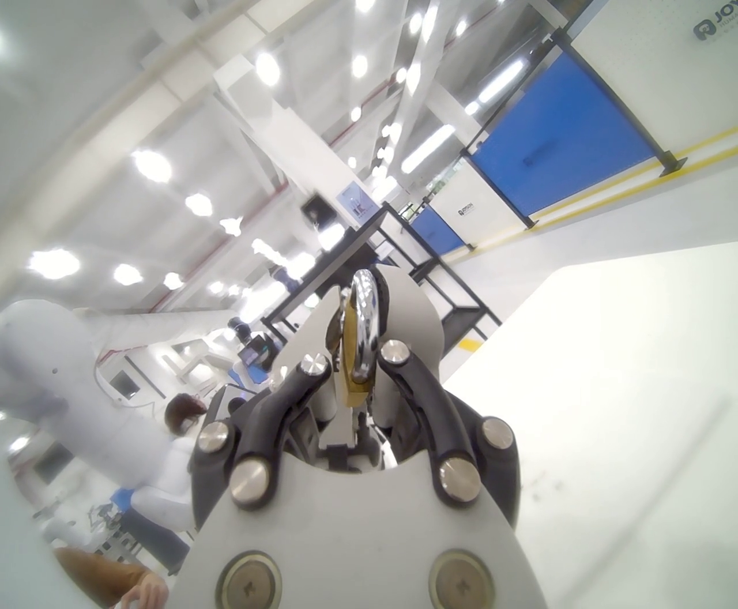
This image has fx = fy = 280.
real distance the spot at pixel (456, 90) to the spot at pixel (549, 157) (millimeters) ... 3187
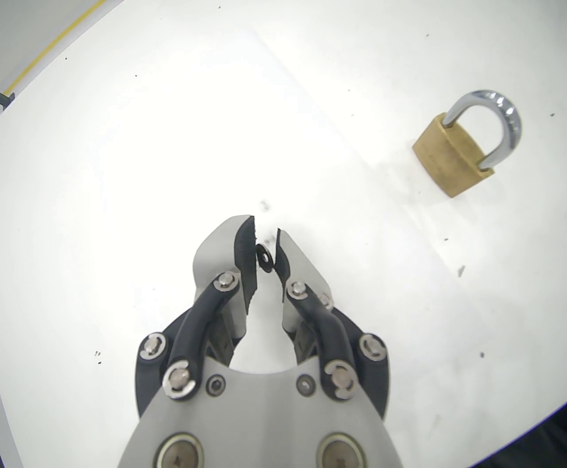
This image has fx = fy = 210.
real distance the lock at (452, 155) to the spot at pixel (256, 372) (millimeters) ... 179
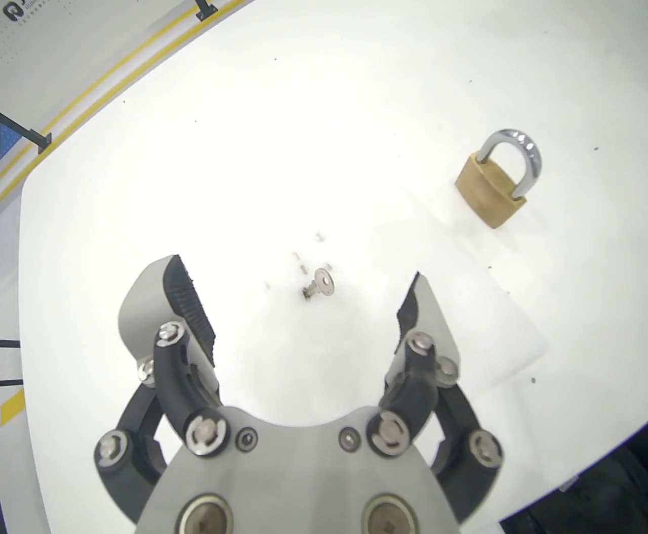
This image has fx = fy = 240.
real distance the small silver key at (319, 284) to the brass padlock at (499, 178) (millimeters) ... 132
